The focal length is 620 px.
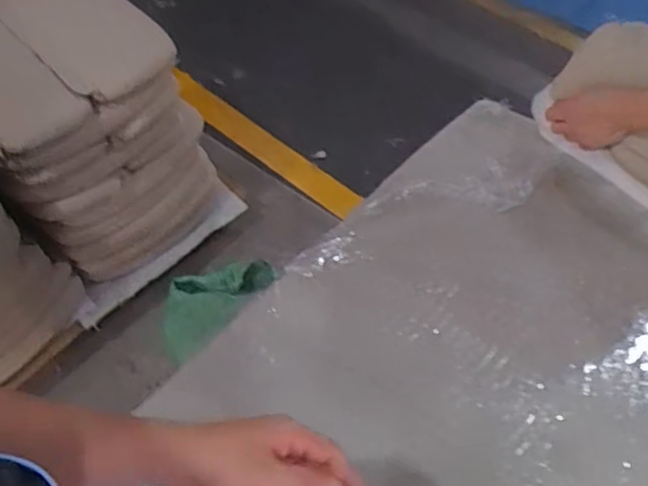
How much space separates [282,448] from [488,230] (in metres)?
0.545

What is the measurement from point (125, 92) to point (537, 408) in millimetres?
985

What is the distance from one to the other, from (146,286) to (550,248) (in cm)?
106.7

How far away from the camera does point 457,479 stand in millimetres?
736

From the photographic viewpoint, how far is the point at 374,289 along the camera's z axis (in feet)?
2.893

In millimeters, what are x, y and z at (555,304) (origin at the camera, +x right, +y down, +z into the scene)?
(325, 87, 877)

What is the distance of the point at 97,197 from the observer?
1395 mm

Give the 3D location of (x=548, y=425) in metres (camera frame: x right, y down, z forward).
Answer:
(0.279, 0.227, 0.777)

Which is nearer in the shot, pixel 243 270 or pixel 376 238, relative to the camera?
pixel 376 238

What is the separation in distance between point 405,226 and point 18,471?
27.75 inches

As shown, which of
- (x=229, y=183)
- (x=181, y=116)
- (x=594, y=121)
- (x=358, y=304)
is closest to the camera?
(x=358, y=304)

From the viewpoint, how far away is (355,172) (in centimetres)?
210.9

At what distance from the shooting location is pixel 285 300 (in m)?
0.847

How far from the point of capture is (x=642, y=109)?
2.927ft

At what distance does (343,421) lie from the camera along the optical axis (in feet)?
2.498

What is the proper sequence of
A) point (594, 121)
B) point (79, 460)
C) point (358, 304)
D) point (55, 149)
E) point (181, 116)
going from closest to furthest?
point (79, 460) → point (358, 304) → point (594, 121) → point (55, 149) → point (181, 116)

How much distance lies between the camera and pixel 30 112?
1.326 m

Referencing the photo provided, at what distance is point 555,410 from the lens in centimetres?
78.9

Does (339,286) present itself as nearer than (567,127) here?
Yes

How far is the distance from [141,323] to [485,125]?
1024mm

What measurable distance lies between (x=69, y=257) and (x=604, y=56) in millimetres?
1189

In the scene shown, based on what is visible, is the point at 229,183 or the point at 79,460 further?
the point at 229,183

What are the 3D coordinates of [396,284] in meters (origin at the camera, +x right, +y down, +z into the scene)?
(0.103, 0.059, 0.888)
